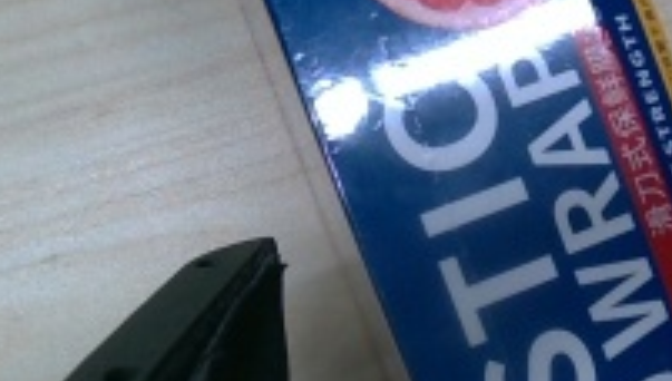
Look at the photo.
The direct distance between the spot at [499, 148] and the box at [549, 248] works out to 14 millimeters.
The spot at [108, 148] and the spot at [372, 142] sit about 67 millimeters from each other.
Of the pair the spot at [108, 148] and the spot at [426, 68], the one farther out is the spot at [108, 148].
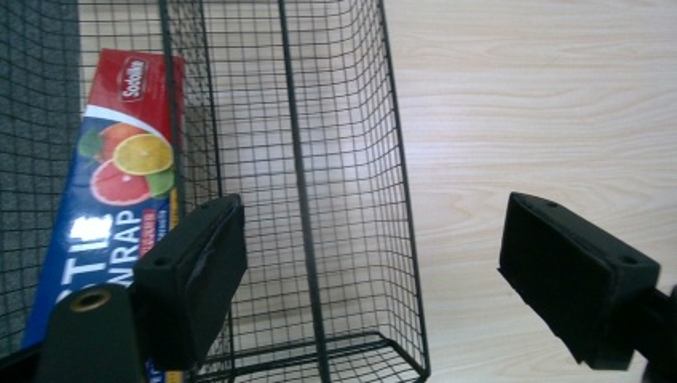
The direct distance between the basket at [320, 160] and the spot at [617, 35] works out to 402 millimeters.
The spot at [420, 224] and the spot at [141, 297] sit about 314 millimeters from each other.
